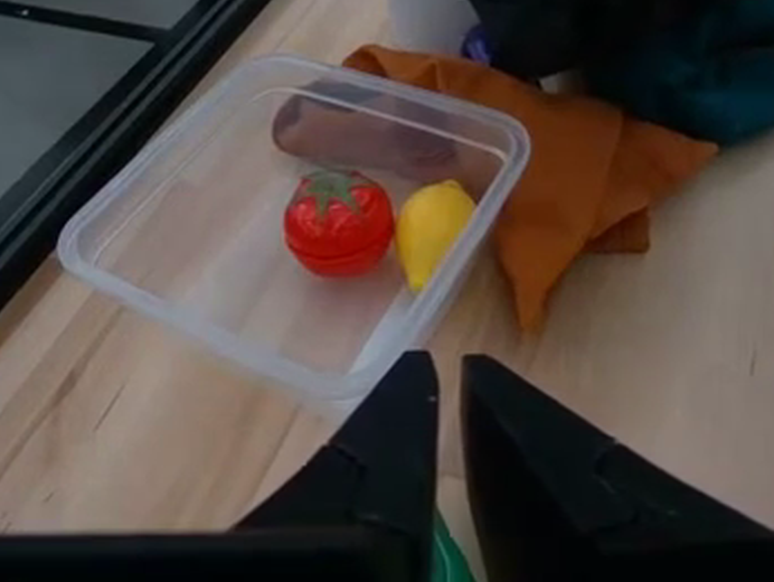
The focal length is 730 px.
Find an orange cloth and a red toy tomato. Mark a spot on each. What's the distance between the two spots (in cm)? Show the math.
Orange cloth: pixel (609, 162), depth ≈ 34.8 cm
Red toy tomato: pixel (341, 211), depth ≈ 34.0 cm
Gap in the image plane ≈ 13.1 cm
Depth gap = 34.8 − 34.0 = 0.8 cm
Distance = √(gap in the image plane² + depth gap²) = √(13.1² + 0.8²) = 13.1 cm
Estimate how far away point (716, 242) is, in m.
0.372
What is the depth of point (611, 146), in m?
0.357
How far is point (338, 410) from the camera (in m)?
0.329
